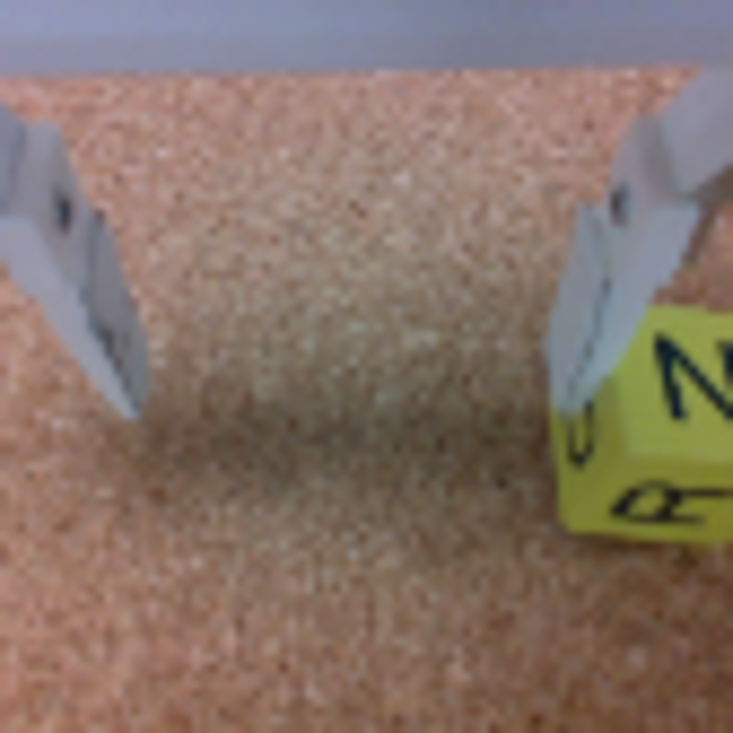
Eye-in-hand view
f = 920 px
The range from the camera to the spot at (449, 458) is 205 mm.
Looking through the camera, the spot at (74, 650) is about 183 mm away.
The depth of the spot at (510, 641) is 182 mm.
The spot at (100, 362) is at a depth of 170 mm.
A straight line from the spot at (30, 510) to the spot at (510, 641) would be 105 mm long.
Measured from the camera, the spot at (353, 510) is 198 mm away.
Relative to the camera, the spot at (30, 510) sits at a depth of 200 mm.
